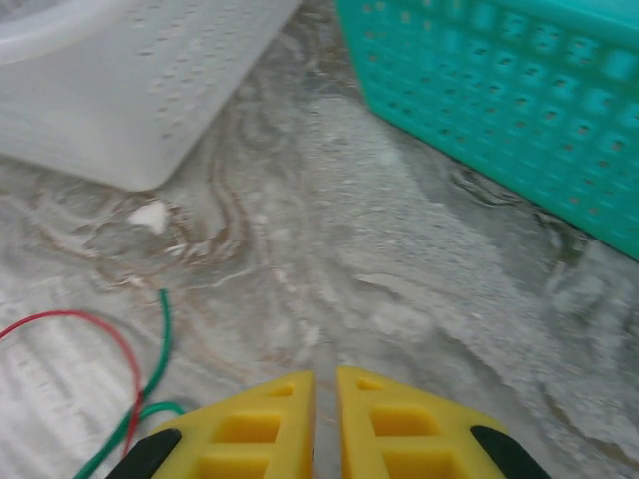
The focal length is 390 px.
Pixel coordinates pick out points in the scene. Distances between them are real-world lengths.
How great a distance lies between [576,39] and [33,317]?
220 mm

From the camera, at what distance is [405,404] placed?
7.2cm

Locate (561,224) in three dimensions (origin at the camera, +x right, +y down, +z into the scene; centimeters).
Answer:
(11.2, -0.7, 18.0)

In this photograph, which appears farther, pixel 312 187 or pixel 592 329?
pixel 312 187

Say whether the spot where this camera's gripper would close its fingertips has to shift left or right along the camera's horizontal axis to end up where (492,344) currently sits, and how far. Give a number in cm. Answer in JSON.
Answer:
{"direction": "right", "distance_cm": 6.6}

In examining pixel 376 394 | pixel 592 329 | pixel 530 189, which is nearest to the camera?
pixel 376 394

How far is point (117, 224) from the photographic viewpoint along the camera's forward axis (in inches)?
7.69

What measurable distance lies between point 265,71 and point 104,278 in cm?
16.6

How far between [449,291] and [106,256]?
0.16 m

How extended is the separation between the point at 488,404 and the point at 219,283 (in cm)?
11.8

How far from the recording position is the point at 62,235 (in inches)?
7.62

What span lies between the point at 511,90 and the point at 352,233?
0.284 ft

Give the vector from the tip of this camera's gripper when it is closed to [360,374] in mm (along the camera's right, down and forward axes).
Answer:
(8, -6, -7)

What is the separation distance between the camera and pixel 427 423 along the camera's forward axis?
2.82 inches

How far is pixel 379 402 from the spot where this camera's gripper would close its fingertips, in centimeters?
2.4

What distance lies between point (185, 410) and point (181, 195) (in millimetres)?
107

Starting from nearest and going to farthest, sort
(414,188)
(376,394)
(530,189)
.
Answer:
(376,394)
(530,189)
(414,188)

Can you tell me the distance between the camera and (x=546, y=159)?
0.499 feet

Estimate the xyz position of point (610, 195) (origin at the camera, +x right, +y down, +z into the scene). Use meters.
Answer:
(0.107, -0.017, 0.143)

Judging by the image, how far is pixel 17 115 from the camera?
135mm

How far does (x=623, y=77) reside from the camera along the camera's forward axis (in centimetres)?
10.1

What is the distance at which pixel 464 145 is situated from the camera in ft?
0.60

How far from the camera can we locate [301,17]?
29.4 centimetres

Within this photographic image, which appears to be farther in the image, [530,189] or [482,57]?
[530,189]

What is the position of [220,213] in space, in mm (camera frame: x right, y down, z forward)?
(-51, -14, 196)

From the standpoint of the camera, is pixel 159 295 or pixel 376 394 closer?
pixel 376 394

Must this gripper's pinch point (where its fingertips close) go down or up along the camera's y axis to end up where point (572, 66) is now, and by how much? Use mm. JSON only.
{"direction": "up", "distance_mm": 85}
